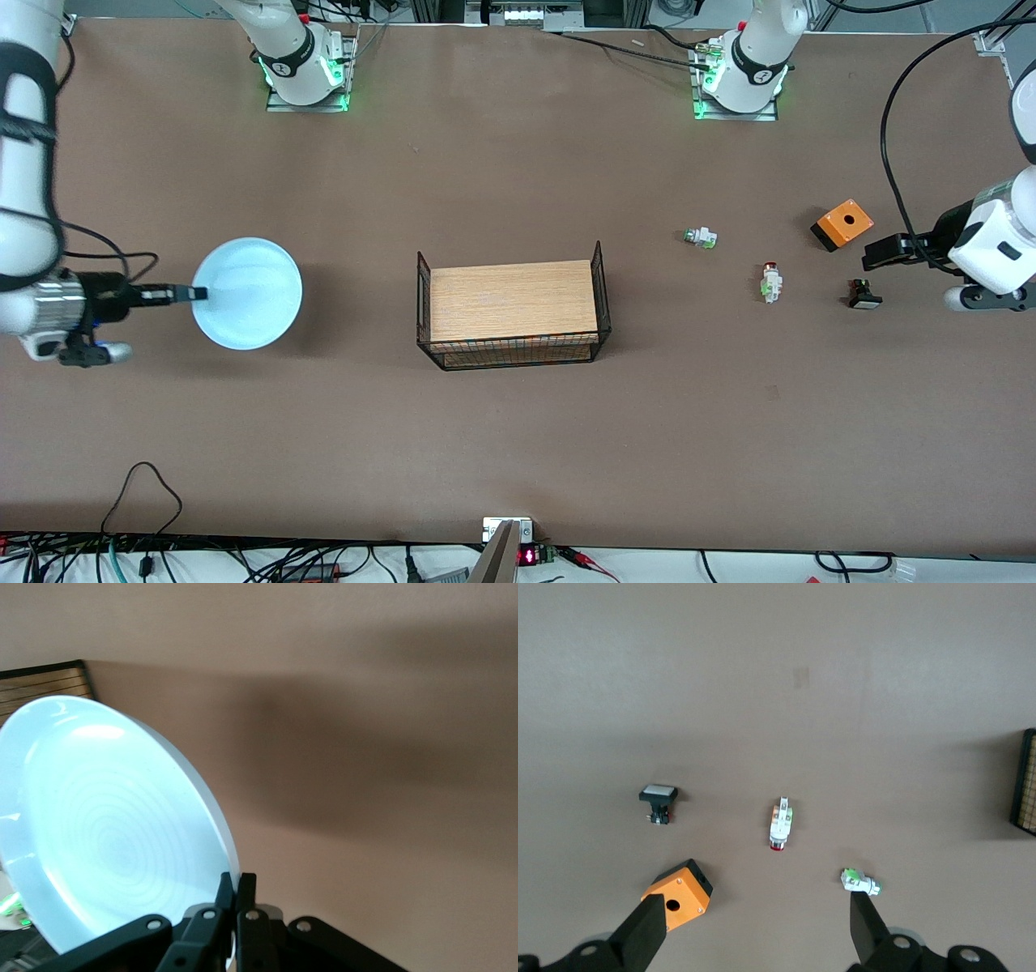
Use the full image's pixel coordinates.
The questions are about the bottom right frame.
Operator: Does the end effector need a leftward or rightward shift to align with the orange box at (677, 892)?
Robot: left
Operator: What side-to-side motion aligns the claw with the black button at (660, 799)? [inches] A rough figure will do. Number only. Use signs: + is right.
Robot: -7
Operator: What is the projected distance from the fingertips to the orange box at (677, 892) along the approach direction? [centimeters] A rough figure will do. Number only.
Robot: 30
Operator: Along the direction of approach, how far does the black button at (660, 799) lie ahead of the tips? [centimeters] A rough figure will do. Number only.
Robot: 31
